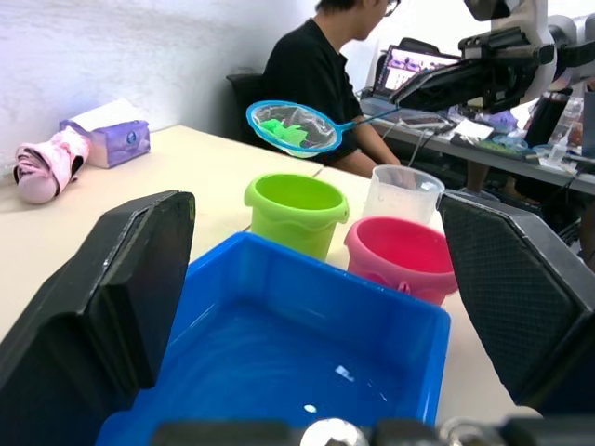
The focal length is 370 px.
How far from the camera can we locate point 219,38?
3.010ft

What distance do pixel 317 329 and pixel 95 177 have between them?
0.441m

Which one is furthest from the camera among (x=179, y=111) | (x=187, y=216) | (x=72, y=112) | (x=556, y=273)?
(x=179, y=111)

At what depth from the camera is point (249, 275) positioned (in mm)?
335

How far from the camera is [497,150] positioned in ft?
3.600

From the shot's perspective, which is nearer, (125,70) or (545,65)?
(545,65)

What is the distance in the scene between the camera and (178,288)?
0.279ft

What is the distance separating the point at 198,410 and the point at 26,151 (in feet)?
1.359

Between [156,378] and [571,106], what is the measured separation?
1475 mm

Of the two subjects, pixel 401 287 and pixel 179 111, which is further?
pixel 179 111

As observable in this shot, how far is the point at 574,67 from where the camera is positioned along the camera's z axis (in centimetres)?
31.0

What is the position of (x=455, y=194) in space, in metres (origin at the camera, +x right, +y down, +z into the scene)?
(0.040, -0.007, 0.093)

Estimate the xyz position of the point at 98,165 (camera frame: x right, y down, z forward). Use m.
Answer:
(-0.328, -0.092, 0.596)

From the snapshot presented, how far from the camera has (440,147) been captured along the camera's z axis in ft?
3.775

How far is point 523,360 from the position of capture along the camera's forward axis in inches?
2.60

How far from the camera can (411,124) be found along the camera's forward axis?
48.99 inches

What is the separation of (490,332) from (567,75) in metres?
0.340

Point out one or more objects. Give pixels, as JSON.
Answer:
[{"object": "clear cup", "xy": [402, 194]}]
